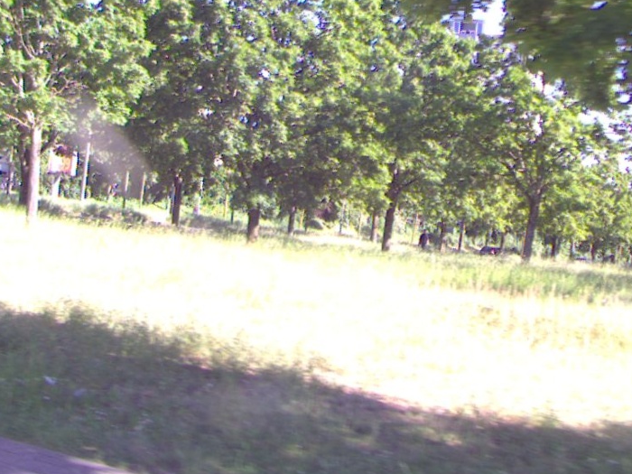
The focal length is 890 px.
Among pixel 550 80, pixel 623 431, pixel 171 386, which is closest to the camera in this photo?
pixel 550 80

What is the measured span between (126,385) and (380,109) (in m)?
26.2

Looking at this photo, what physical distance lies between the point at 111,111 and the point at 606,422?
22.0 m

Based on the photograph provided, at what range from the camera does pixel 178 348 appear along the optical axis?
793cm

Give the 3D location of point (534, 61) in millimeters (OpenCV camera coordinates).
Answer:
(1345, -1034, 5536)

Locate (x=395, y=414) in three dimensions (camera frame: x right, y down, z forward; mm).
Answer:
(591, 1290, 6686)

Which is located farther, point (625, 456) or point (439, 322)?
point (439, 322)

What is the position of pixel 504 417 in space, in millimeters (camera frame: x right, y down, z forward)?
(1485, 1376, 7039)

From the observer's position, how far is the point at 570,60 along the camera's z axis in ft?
18.1

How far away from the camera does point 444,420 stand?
6684mm

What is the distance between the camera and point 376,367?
891 cm

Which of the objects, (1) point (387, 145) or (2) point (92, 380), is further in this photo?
(1) point (387, 145)

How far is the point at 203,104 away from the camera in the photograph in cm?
3201

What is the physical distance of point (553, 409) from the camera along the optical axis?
7.33 m

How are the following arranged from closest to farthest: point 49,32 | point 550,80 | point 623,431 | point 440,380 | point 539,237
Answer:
point 550,80 → point 623,431 → point 440,380 → point 49,32 → point 539,237

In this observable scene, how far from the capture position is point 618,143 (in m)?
30.9

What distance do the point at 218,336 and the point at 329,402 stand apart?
226cm

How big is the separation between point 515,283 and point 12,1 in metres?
14.7

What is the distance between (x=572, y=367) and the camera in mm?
10591

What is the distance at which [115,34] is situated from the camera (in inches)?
994

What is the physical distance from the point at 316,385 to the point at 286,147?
77.2ft

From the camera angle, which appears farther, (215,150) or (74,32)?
(215,150)

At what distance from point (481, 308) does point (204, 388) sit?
26.4ft
